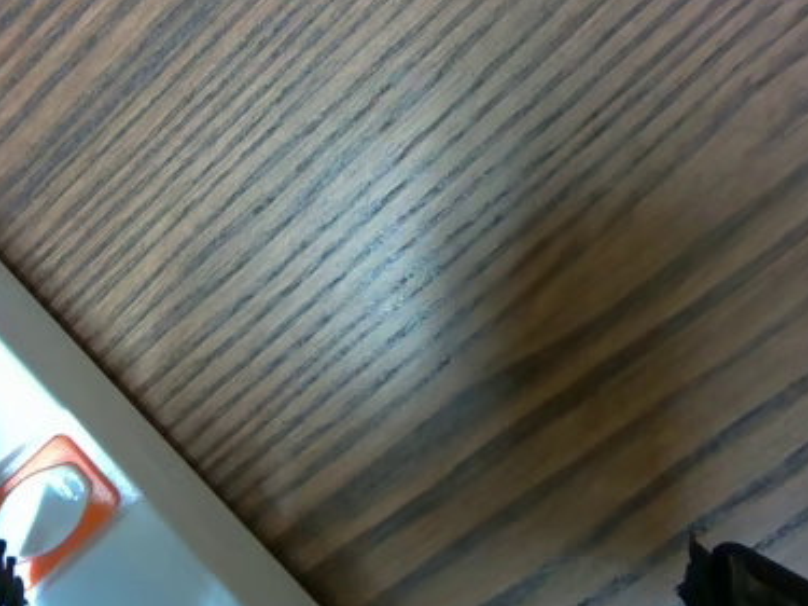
how far away is the orange switch at (37, 510) from the camera in this shot
(Unit: centimetres) Roughly is fine. Number only. -> 11
Does the orange switch at (37, 510) appear on the left or right relative to the tool tip? -> left
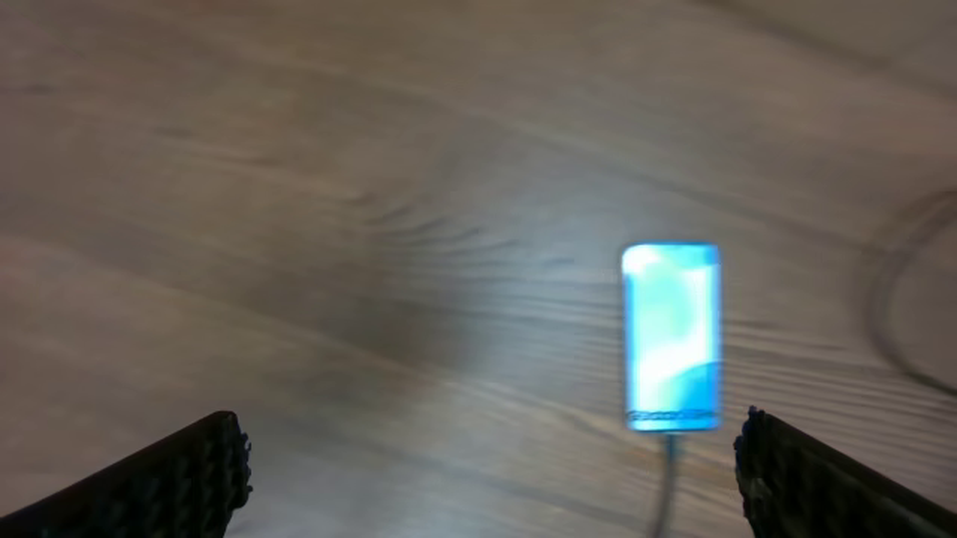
how far away is the phone from the camera in this shot
(Unit: centimetres) Roughly is fine. Number only. -> 41
Does the phone appear on the left or right relative to the tool tip? -> right
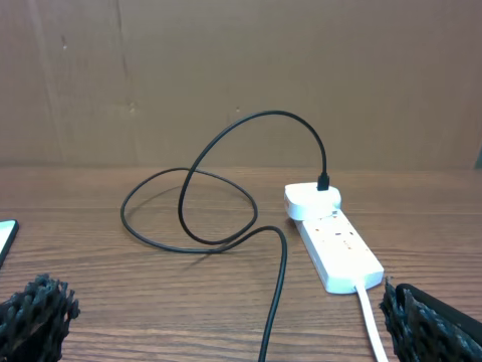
how far away is the white adapter from the camera in this shot
(Unit: centimetres) Roughly is fine. Number only. -> 41
Does the socket appear on the left or right relative to the tool tip? -> right
